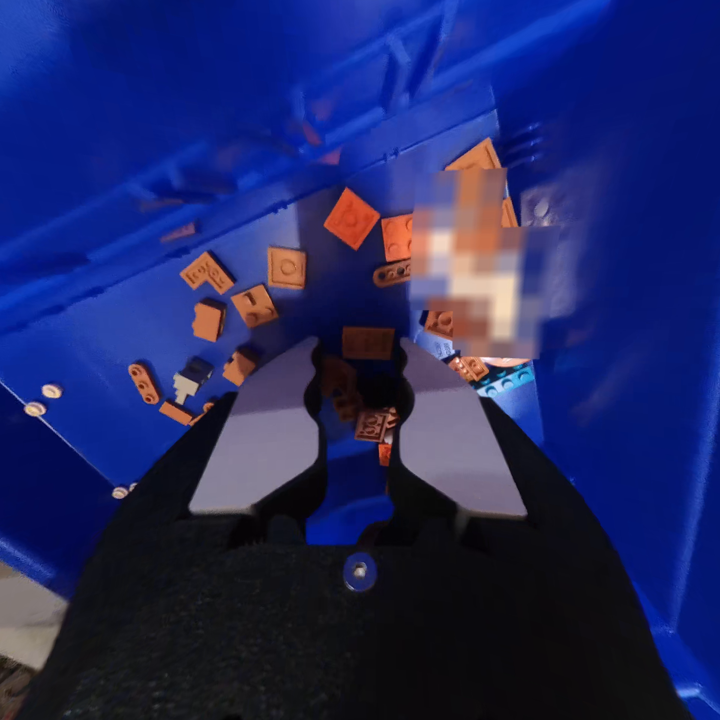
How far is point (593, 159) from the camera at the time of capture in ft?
0.253

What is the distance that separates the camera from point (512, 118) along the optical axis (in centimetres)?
9.9

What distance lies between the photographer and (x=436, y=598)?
1.85 inches

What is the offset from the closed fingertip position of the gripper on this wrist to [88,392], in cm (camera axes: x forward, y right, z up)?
(1.6, -14.4, -2.6)

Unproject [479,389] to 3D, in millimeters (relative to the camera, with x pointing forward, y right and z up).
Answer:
(147, 58, -14)

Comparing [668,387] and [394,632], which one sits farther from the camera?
[668,387]

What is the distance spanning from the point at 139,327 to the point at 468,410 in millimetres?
150

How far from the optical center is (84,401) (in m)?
0.163

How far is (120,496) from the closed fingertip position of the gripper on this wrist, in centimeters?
18.7

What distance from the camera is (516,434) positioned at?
0.082m

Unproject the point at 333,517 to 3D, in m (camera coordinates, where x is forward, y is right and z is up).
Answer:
(0.207, -0.018, -0.108)

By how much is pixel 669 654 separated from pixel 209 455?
7.02 inches

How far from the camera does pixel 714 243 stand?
58 millimetres

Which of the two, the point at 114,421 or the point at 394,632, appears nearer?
the point at 394,632

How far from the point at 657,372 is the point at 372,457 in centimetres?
13.5

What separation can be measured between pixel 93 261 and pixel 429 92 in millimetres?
97

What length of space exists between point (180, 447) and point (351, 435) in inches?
4.25

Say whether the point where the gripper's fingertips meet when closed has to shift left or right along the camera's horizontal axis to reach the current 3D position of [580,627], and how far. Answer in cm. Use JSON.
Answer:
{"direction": "right", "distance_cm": 3.3}

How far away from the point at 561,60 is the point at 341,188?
0.232 feet

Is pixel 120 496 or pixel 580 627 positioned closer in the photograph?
pixel 580 627

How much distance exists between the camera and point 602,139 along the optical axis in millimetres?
73

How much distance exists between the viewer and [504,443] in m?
0.079

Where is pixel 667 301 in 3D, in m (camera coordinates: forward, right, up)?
(0.071, 0.072, 0.014)

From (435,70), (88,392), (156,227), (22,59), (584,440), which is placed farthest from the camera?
(88,392)

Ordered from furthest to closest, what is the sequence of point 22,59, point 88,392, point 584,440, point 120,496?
point 120,496, point 88,392, point 584,440, point 22,59

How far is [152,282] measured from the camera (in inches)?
5.23

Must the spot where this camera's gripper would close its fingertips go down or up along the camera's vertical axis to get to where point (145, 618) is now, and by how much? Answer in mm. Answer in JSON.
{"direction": "down", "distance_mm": 46}
